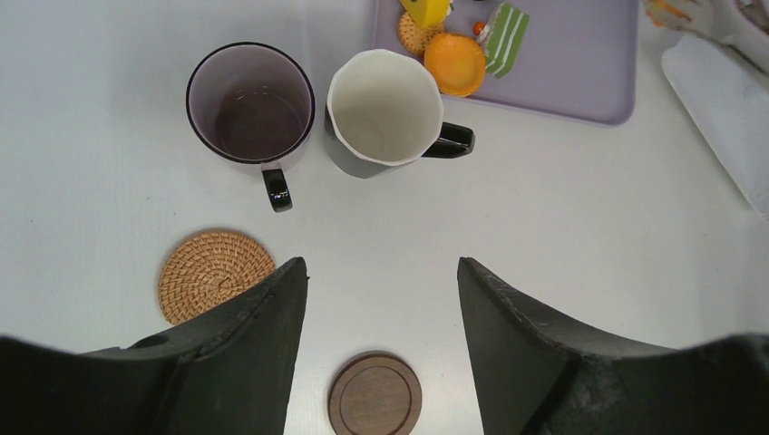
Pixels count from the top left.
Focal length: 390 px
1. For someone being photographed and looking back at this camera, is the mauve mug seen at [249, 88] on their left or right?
right
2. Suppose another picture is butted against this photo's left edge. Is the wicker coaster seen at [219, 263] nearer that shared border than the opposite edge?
yes
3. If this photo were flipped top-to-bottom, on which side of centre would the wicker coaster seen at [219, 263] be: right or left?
left
